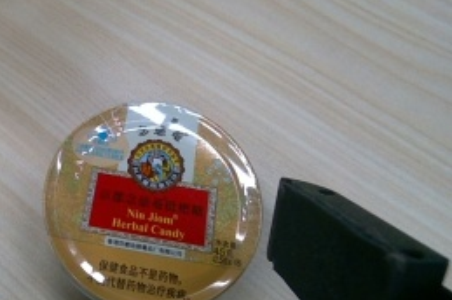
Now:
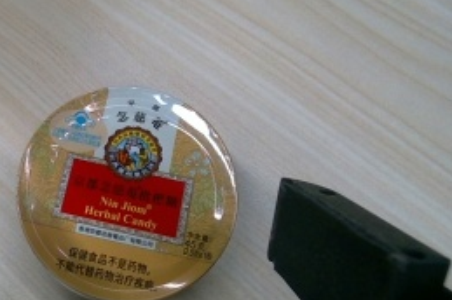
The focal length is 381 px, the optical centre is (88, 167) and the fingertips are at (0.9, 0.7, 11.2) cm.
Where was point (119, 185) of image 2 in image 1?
[145, 197]
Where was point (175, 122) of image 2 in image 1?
[195, 134]
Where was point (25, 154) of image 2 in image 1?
[49, 171]
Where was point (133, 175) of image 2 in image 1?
[157, 186]
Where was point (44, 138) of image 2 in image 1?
[68, 154]
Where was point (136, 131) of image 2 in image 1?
[158, 144]
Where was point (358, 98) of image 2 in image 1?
[365, 106]
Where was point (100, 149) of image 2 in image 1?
[123, 162]
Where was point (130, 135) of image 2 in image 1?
[151, 148]
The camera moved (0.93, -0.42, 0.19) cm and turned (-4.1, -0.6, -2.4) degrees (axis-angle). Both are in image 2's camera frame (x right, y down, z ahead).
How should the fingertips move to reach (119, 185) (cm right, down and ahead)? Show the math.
Match in image 1: (145, 197)
Lens distortion: small
Corrected for the turn = (145, 197) rotated by (4.1, 0.6, 2.4) degrees = (148, 172)
Disparity in x = 148 - 119 = 29 px
Pixels from centre = 148 - 88 = 60 px
Depth = (focal length × move right - pixels from centre × move ahead) / disparity = (381 × 0.93 - 60 × 0.19) / 29 = (354.33 - 11.4) / 29 = 342.93 / 29 = 11.8 cm
Right of the camera = (x - centre x) × depth / focal length = (119 - 88) × 11.8 / 381 = 1.0 cm
Down from the camera = (y - centre y) × depth / focal length = (185 - 167) × 11.8 / 381 = 0.6 cm
From the fingertips = (right, down, depth) - fingertips = (1.0, 0.6, 11.8) - (0.9, 0.7, 11.2) = (0.1, -0.1, 0.6) cm
Would the fingertips close on that exact spot? maybe
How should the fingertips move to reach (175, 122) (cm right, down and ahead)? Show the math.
Match in image 1: (195, 134)
Lens distortion: small
Corrected for the turn = (195, 134) rotated by (4.1, 0.6, 2.4) degrees = (202, 111)
Disparity in x = 202 - 175 = 27 px
Pixels from centre = 202 - 88 = 114 px
Depth = (focal length × move right - pixels from centre × move ahead) / disparity = (381 × 0.93 - 114 × 0.19) / 27 = (354.33 - 21.66) / 27 = 332.67 / 27 = 12.3 cm
Right of the camera = (x - centre x) × depth / focal length = (175 - 88) × 12.3 / 381 = 2.8 cm
Down from the camera = (y - centre y) × depth / focal length = (122 - 167) × 12.3 / 381 = -1.5 cm
From the fingertips = (right, down, depth) - fingertips = (2.8, -1.5, 12.3) - (0.9, 0.7, 11.2) = (1.9, -2.2, 1.1) cm
Would the fingertips close on that exact spot? no
